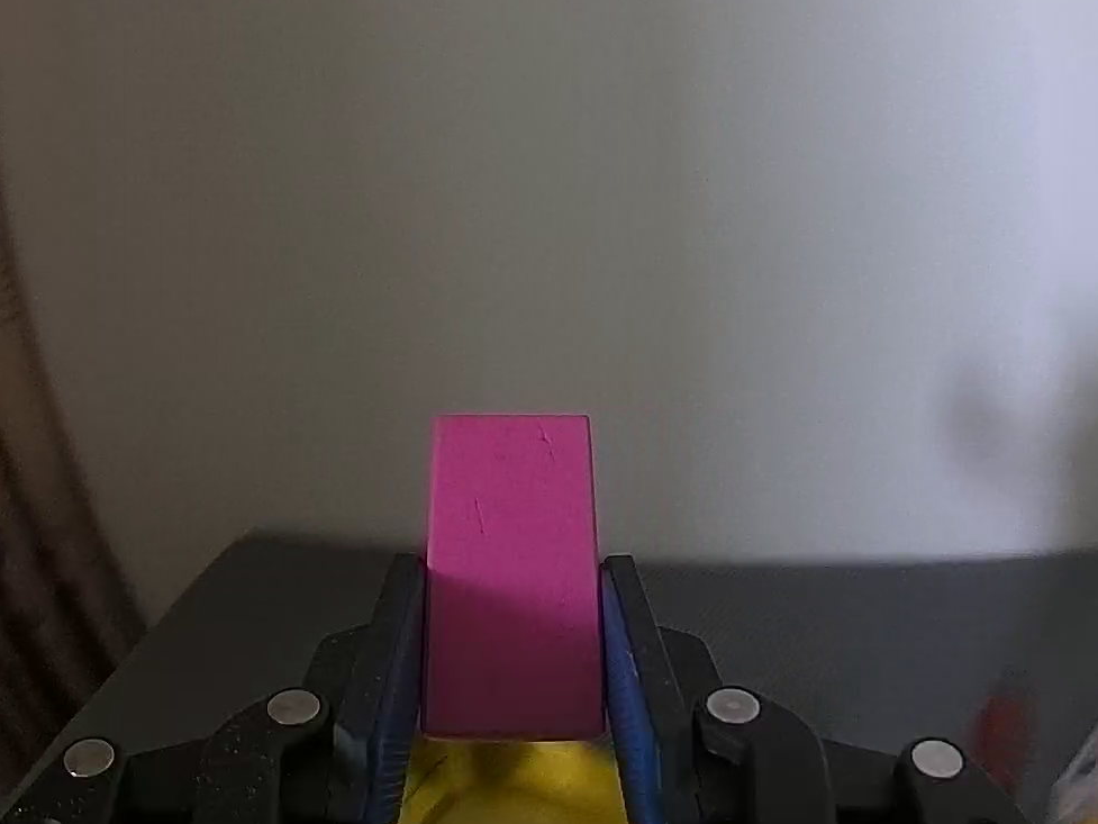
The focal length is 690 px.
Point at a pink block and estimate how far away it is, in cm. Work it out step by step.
Pixel: (509, 530)
Edges: (428, 578), (596, 578)
Size in the image = 596 - 428 = 168 px
Physical size: about 2.8 cm
Distance = focal length * physical size / size in the image = 690 * 2.8 / 168 = 11.5 cm
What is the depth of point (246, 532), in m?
0.68
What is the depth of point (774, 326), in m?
0.50
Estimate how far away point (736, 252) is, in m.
0.49
